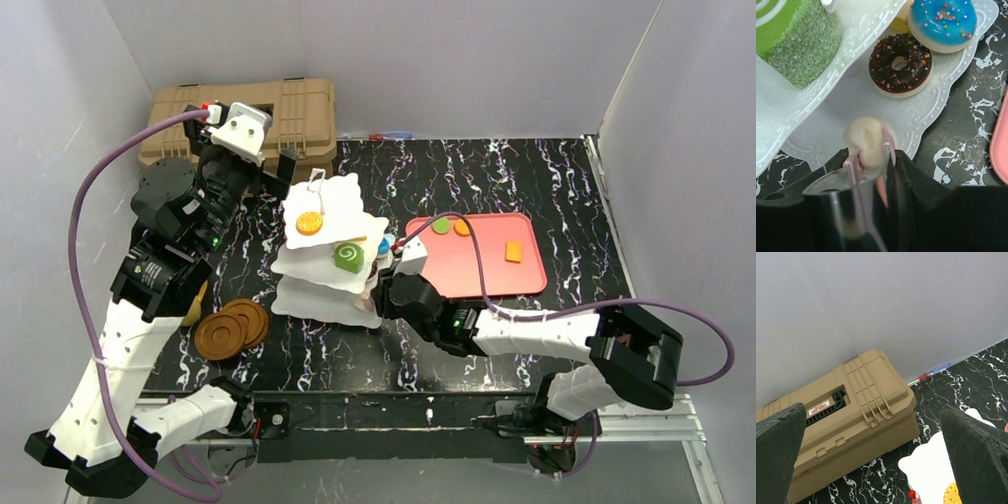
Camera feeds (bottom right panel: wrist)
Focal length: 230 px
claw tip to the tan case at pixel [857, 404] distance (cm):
37.3
